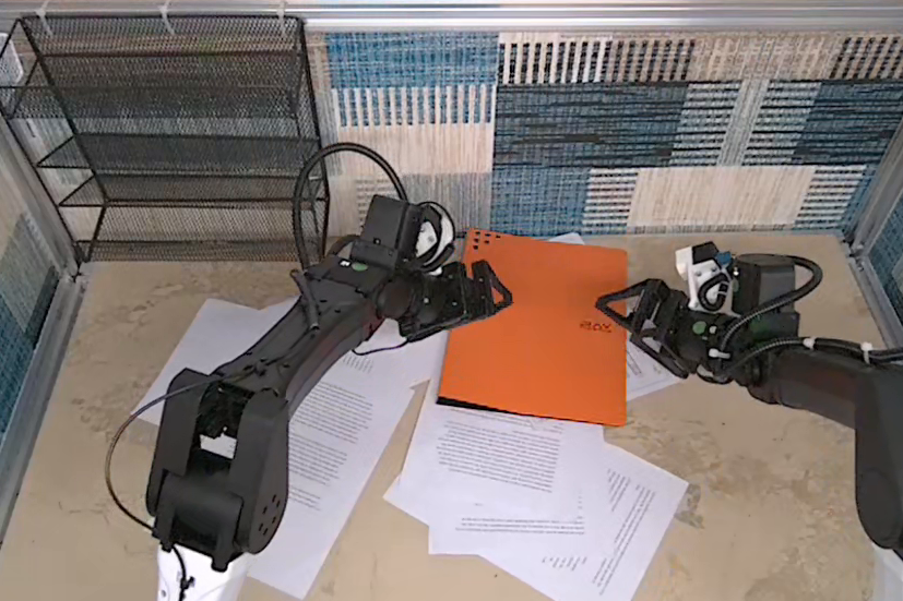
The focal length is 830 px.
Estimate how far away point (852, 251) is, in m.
1.25
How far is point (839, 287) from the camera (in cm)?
117.8
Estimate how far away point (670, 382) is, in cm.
104.8
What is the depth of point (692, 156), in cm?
117.3
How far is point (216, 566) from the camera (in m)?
0.62
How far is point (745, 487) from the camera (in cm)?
98.1
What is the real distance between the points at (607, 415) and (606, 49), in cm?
46.1
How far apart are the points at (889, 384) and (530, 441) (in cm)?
48.3
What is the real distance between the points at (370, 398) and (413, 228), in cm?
29.0
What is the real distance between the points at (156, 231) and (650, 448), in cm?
77.3
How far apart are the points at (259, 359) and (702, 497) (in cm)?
57.7
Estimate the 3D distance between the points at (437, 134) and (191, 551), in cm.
69.1
